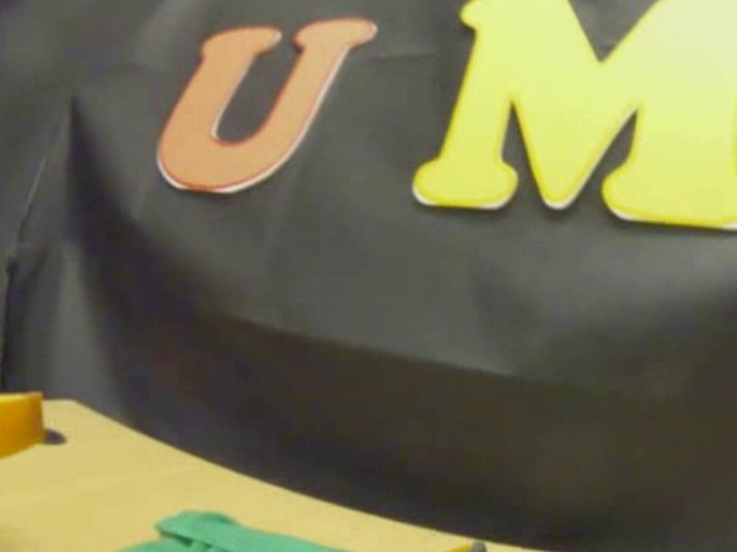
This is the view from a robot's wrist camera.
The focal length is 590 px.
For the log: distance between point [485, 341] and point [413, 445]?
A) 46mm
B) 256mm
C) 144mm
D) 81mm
C)
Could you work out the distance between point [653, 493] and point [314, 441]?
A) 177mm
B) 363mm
B)
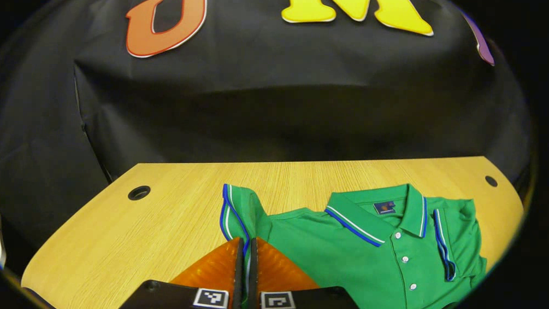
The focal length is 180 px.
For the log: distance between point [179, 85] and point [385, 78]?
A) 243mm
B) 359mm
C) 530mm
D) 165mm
C)
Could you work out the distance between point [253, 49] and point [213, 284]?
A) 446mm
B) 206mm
A)
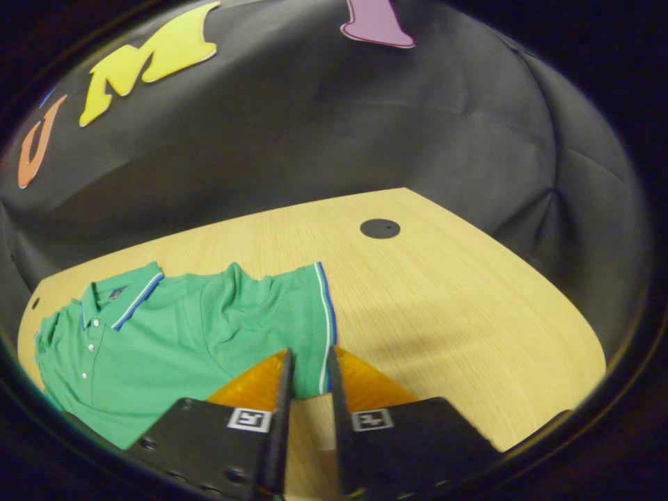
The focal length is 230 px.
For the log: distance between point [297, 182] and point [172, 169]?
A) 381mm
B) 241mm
B)
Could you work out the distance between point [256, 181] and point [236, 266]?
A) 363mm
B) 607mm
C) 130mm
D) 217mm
D)
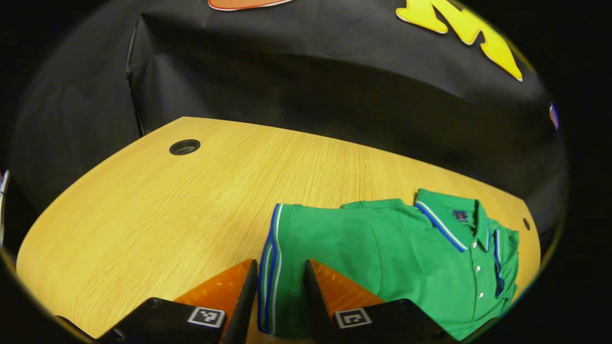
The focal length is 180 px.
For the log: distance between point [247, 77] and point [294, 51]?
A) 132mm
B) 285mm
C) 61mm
A)
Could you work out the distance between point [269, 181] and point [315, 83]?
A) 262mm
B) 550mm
A)
